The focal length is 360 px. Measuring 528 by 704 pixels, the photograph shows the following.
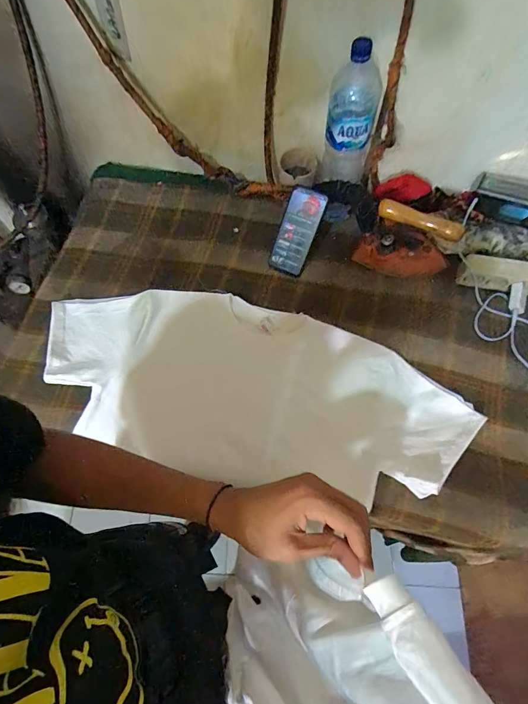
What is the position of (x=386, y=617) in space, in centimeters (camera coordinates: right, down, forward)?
(7.9, 17.3, 21.5)

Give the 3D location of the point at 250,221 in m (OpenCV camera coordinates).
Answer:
(-0.035, -0.295, 0.904)

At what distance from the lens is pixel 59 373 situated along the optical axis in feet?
2.233

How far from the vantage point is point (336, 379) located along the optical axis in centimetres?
70.4

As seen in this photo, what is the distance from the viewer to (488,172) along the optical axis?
80.8cm

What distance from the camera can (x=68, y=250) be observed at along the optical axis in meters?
0.877

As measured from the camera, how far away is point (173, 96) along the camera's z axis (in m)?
0.888

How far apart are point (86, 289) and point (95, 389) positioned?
279 mm

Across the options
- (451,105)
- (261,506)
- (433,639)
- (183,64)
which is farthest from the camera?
(183,64)

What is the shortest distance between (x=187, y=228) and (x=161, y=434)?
0.487m

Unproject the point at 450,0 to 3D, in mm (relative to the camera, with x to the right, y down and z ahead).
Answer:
(264, -492, 601)

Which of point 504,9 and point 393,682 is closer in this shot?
point 393,682

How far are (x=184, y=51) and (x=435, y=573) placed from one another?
170.0 centimetres

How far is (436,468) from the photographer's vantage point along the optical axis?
62.2 cm

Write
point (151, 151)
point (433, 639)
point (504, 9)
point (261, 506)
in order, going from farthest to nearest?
point (151, 151), point (504, 9), point (261, 506), point (433, 639)

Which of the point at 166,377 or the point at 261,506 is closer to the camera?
the point at 261,506

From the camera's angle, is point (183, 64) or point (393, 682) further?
point (183, 64)

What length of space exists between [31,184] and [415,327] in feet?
4.107

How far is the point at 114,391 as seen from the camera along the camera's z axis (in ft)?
2.237

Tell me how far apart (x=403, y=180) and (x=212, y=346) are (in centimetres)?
53.6

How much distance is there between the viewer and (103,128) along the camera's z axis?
1.027m

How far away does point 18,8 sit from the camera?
789mm

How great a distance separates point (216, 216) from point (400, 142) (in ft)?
1.328
